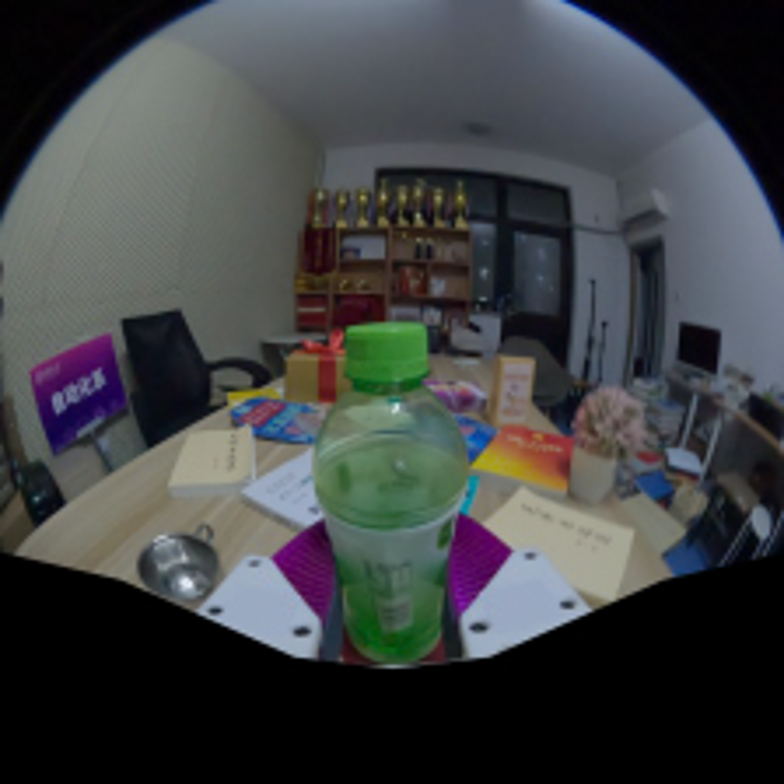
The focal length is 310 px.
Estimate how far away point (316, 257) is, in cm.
286.3
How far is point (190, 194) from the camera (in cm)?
126.1
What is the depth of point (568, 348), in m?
3.111
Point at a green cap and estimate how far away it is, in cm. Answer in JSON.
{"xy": [386, 351], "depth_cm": 8.6}
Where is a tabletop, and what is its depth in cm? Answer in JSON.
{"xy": [211, 512], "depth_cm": 30.9}
